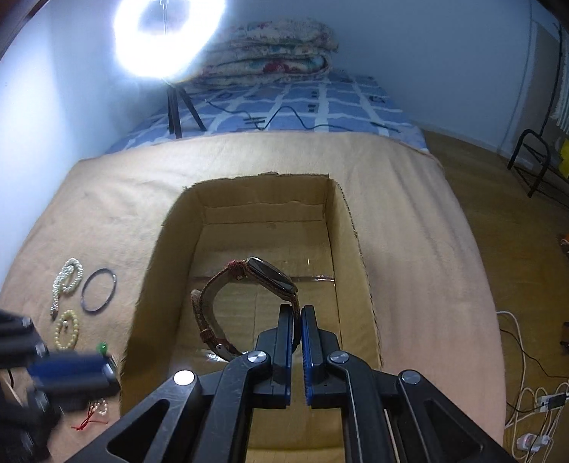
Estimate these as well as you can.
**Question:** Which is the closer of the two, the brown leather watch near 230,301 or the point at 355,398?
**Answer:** The point at 355,398.

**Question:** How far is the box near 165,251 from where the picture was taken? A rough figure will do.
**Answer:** 8 in.

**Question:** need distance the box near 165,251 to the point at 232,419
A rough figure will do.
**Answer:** 7 in.

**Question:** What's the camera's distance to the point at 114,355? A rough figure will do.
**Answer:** 7 in.

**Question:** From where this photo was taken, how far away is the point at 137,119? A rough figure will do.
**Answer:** 30 in.

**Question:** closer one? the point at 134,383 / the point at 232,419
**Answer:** The point at 232,419.

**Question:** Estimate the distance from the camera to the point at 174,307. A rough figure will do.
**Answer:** 8 in.

